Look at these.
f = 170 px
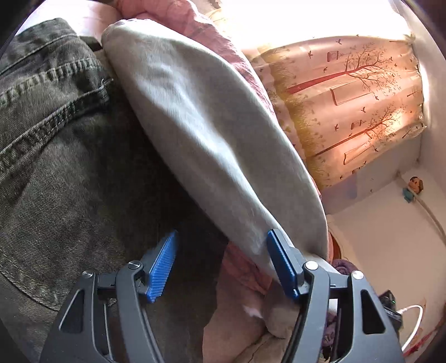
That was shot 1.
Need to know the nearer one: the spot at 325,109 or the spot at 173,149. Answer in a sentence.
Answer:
It looks like the spot at 173,149 is nearer.
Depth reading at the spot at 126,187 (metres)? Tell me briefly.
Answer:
0.114 m, roughly.
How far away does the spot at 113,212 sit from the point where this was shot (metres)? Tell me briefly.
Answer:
Approximately 0.100 m.
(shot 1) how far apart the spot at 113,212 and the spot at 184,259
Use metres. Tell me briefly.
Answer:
Roughly 0.082 m in a straight line.
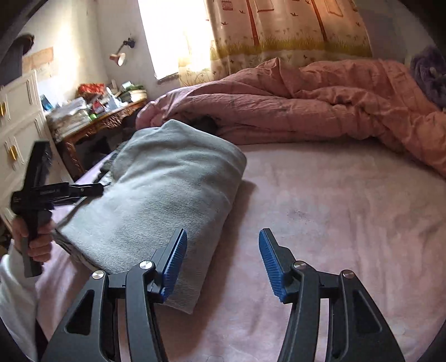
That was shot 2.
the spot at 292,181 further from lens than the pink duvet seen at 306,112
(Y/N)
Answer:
N
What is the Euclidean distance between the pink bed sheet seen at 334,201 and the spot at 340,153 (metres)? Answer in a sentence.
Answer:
I'd say 0.161 m.
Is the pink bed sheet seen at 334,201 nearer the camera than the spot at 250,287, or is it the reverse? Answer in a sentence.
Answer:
That's the spot at 250,287.
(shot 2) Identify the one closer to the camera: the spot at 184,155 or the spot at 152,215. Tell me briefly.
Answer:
Going with the spot at 152,215.
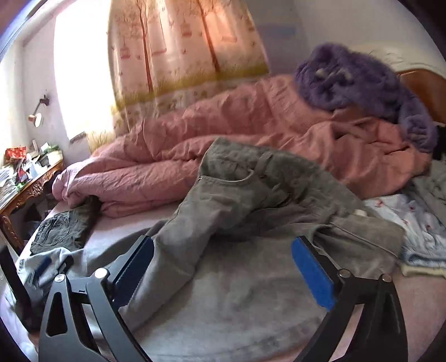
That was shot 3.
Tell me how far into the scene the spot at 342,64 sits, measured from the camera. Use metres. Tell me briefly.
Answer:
About 0.304 m.
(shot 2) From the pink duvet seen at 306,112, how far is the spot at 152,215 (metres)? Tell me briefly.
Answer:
Just about 0.366 m.
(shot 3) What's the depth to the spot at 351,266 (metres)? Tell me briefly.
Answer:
0.152 m from the camera.
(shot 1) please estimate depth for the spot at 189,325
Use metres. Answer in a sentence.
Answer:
Its depth is about 0.121 m.
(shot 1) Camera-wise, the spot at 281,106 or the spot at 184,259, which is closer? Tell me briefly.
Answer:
the spot at 184,259
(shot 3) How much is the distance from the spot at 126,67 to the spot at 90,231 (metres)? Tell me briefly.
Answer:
Around 1.169 m.
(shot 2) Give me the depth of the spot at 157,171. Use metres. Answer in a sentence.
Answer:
Its depth is about 0.213 m.
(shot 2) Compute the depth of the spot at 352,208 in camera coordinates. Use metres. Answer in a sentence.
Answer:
It's about 0.179 m away.
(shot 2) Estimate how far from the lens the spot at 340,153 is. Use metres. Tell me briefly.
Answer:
Estimated at 0.297 m.
